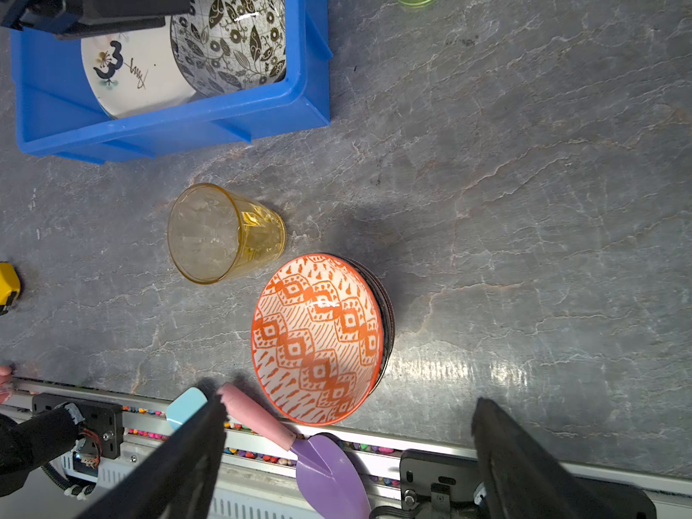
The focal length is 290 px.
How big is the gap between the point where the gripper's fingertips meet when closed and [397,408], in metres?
0.230

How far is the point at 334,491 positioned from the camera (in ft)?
1.034

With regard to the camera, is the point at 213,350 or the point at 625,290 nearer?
the point at 625,290

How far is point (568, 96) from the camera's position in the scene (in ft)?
0.786

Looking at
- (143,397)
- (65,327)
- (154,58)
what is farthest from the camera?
(65,327)

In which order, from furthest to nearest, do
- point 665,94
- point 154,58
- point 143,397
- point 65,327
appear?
point 65,327, point 143,397, point 154,58, point 665,94

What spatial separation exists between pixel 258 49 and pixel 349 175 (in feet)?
0.498

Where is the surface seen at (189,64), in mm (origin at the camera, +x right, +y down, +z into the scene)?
(-148, -173, 271)

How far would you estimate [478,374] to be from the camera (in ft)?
0.895

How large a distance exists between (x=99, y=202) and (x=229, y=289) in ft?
0.870

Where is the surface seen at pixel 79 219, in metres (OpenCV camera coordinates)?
(-0.413, -0.059, 0.453)

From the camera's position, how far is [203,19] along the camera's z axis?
0.275 meters

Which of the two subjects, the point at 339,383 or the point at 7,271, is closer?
the point at 339,383

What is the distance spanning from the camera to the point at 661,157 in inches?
8.74

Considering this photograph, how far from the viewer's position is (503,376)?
266 millimetres

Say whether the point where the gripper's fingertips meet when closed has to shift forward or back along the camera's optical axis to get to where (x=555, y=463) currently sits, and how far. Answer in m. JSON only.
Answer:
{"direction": "back", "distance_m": 0.028}

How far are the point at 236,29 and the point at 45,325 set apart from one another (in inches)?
21.39

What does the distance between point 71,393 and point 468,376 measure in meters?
0.591

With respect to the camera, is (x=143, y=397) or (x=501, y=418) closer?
(x=501, y=418)

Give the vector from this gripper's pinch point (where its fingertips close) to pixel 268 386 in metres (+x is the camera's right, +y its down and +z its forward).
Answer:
(-0.062, 0.048, 0.141)

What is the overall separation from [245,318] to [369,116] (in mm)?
259

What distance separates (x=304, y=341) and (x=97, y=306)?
38.1 cm

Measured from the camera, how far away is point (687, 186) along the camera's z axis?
218mm

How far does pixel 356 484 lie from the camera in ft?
1.006

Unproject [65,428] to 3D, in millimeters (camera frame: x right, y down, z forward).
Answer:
(-400, 225, 426)

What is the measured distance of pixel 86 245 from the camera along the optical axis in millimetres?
451

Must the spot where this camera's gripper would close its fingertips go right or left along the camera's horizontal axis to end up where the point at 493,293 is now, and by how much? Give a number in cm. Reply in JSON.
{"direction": "right", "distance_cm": 13.5}
